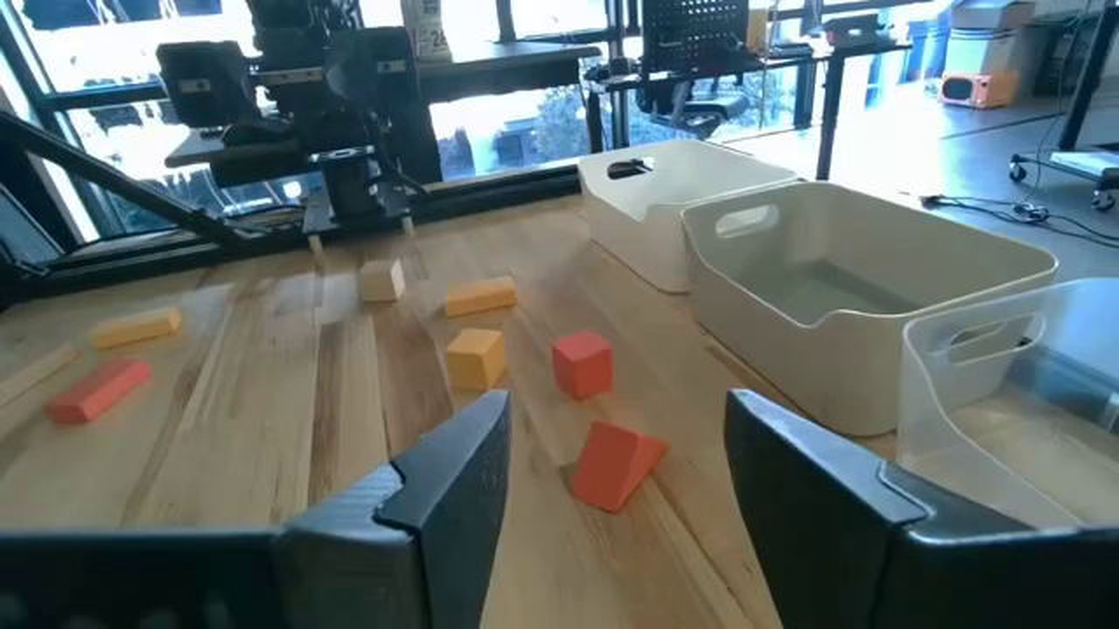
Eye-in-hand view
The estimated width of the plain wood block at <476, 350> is 3.8 cm.
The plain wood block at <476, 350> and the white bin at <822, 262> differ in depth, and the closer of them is the plain wood block.
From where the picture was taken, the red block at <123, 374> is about 41.5 cm away.
